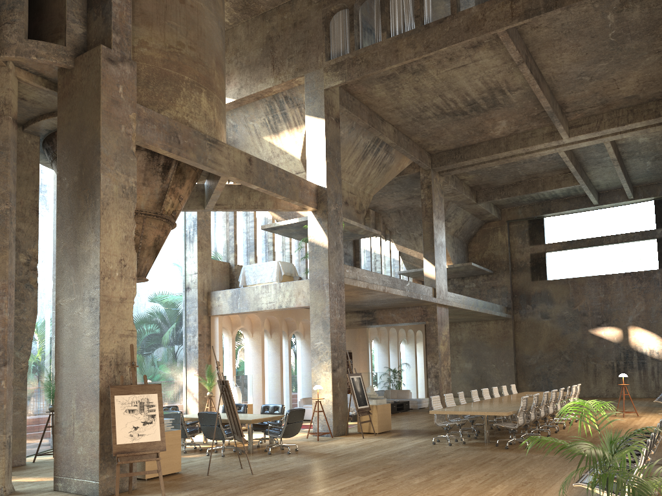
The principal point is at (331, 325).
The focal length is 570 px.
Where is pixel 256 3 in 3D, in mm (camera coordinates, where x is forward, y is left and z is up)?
(15349, 2000, 8687)

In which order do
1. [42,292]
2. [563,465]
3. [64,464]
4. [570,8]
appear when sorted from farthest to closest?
1. [42,292]
2. [570,8]
3. [563,465]
4. [64,464]

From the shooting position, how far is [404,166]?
2063 centimetres

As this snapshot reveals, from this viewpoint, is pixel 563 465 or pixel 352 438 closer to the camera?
pixel 563 465

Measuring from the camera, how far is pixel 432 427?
1550 centimetres

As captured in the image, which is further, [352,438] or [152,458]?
[352,438]

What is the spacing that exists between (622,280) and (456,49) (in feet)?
53.3

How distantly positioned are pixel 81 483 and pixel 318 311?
295 inches

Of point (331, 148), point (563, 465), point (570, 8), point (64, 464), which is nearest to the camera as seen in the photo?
point (64, 464)

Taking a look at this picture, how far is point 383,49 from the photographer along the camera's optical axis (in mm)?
13604

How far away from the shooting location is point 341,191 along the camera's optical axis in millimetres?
14866

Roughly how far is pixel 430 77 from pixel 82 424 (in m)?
12.4

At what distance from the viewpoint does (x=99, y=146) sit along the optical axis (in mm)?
8161

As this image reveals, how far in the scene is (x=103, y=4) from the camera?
8.57 meters

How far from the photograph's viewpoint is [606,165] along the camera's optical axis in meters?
22.3

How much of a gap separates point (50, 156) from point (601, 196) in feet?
76.5

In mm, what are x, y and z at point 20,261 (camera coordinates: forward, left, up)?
(10615, 5804, 1188)

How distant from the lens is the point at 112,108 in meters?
8.35

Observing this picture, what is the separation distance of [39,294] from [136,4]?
39821 mm

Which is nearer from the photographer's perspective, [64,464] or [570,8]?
[64,464]

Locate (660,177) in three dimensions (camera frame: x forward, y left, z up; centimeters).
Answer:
(2403, -1393, 624)

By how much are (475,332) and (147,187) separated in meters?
21.0

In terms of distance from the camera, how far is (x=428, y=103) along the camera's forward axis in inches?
657
